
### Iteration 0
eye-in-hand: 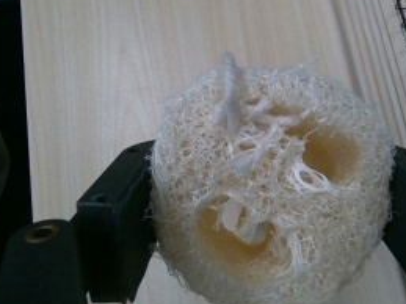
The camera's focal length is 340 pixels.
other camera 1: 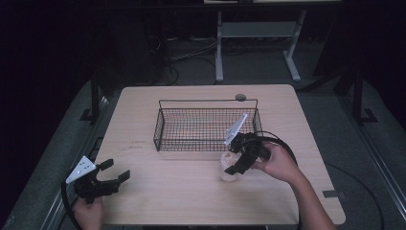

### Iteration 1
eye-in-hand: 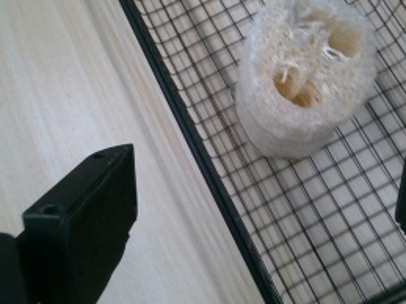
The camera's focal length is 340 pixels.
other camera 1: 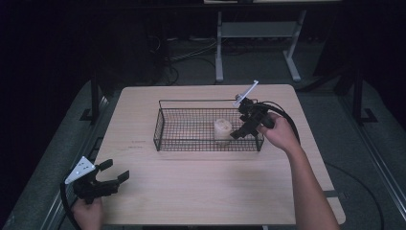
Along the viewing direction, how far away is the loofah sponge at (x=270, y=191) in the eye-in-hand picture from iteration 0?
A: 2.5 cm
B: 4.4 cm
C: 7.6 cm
C: 7.6 cm
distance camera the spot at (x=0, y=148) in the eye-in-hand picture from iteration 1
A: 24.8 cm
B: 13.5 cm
A: 24.8 cm
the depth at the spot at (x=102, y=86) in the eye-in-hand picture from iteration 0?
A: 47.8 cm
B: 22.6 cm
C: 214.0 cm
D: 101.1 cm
B: 22.6 cm
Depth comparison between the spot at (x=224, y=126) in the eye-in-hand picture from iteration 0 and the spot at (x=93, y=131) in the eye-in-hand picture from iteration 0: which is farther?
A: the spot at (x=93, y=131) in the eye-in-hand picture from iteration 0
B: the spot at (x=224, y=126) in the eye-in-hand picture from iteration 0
A: the spot at (x=93, y=131) in the eye-in-hand picture from iteration 0
